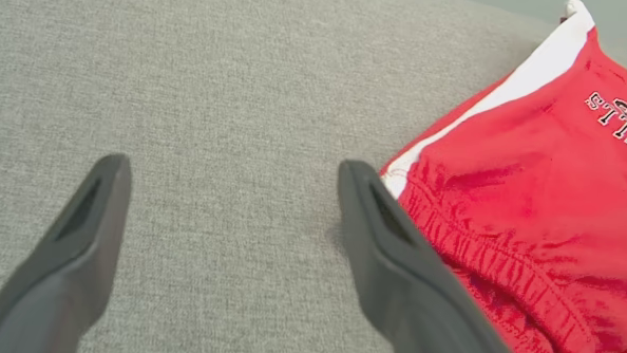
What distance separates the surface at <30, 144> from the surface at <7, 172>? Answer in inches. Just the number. 0.6
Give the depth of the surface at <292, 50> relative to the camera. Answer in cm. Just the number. 30.0
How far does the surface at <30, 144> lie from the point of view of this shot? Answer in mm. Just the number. 195
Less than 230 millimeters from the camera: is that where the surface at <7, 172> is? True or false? true
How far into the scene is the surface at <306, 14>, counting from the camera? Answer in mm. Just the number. 334
